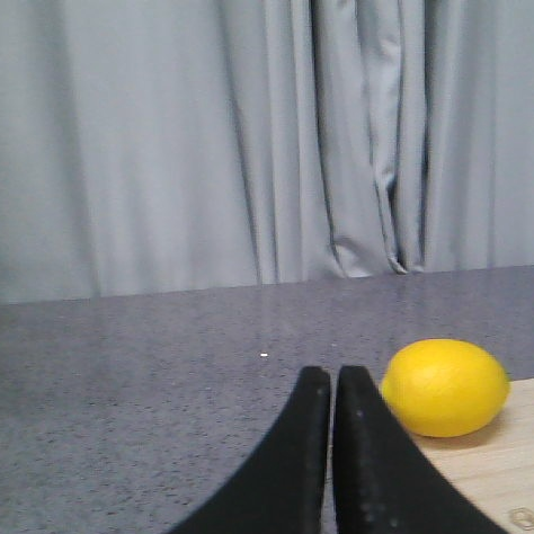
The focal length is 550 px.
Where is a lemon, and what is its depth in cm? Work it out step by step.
Location: (445, 386)
Edges: (445, 339), (445, 437)
Size in the image = 437 - 339 = 98 px
Actual size ~ 6.3 cm
Depth = focal length * actual size / size in the image = 550 * 6.3 / 98 = 35.4 cm
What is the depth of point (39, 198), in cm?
63.9
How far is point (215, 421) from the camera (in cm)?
43.1
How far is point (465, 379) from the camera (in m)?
0.359
